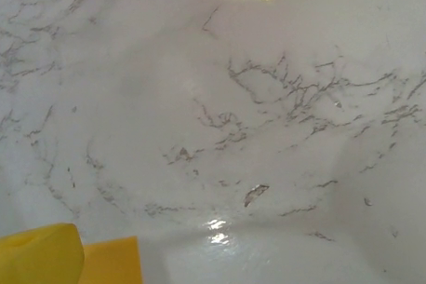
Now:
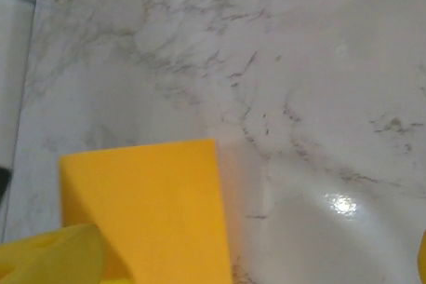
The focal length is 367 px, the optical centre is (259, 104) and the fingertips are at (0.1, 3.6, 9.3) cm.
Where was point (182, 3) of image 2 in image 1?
out of view
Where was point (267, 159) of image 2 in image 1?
[77, 213]
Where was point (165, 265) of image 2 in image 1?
out of view
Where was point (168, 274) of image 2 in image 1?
out of view
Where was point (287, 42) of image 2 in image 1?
[81, 92]
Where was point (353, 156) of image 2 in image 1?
[154, 191]
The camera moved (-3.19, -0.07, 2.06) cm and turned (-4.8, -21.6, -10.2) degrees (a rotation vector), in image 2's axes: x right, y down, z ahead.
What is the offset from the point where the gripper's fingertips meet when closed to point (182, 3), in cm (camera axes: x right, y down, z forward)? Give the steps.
Match in image 1: out of view, so can't triangulate
Depth by eye ≈ 30.9 cm
Right of the camera = (x − centre x) × depth / focal length = (182 − 259) × 30.9 / 367 = -6.5 cm
Down from the camera = (y − centre y) × depth / focal length = (3 − 104) × 30.9 / 367 = -8.5 cm
From the fingertips = (right, down, depth) − fingertips = (-6.5, -8.5, 30.9) − (0.1, 3.6, 9.3) = (-6.6, -12.1, 21.6) cm
Between the fingers? no
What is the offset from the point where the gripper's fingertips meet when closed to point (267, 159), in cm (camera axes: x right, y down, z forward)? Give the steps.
Match in image 1: (77, 213)
Lens distortion: small
Corrected for the turn = (77, 213) rotated by (4.8, 21.6, 10.2) degrees = (218, 152)
Shift in x = 218 − 267 = -49 px
Pixels from centre = 218 − 259 = -41 px
Depth = (focal length × move right − pixels from centre × move ahead) / shift = (367 × (-3.19) − (-41) × 2.06) / (-49) = (-1170.73 − (-84.46)) / (-49) = -1086.27 / (-49) = 22.2 cm
Right of the camera = (x − centre x) × depth / focal length = (267 − 259) × 22.2 / 367 = 0.5 cm
Down from the camera = (y − centre y) × depth / focal length = (159 − 104) × 22.2 / 367 = 3.3 cm
From the fingertips = (right, down, depth) − fingertips = (0.5, 3.3, 22.2) − (0.1, 3.6, 9.3) = (0.4, -0.3, 12.9) cm
Between the fingers? no
